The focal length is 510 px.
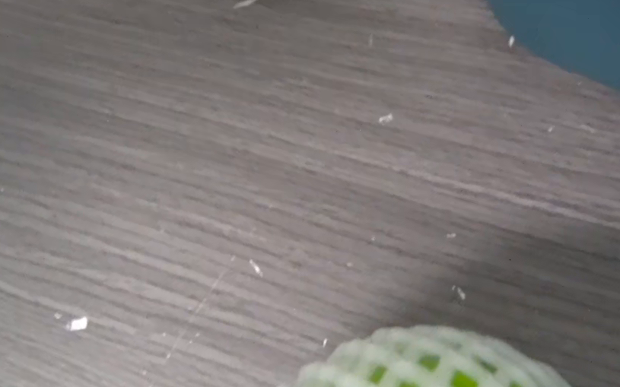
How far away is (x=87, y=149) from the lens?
195 millimetres

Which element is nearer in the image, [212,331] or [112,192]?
[212,331]

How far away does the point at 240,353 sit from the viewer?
15.4 cm

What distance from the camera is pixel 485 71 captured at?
0.142 m

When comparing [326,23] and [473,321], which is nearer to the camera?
[473,321]

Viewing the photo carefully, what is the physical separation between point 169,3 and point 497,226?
0.135m

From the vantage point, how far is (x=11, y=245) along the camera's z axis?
0.198 m

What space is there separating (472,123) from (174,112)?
0.098 meters

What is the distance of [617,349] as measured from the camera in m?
0.111

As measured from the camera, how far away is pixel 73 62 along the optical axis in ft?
0.679

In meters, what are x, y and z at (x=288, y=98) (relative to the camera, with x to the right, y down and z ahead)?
(-0.005, -0.027, 0.167)

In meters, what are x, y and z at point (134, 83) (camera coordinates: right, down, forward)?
(-0.056, -0.034, 0.194)

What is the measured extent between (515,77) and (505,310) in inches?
2.42

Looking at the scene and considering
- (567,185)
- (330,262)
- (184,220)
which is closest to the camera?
(567,185)

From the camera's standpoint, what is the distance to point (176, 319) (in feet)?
0.543

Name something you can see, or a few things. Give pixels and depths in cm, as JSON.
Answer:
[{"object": "table", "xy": [119, 204], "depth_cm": 18.4}]

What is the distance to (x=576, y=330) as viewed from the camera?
116 millimetres
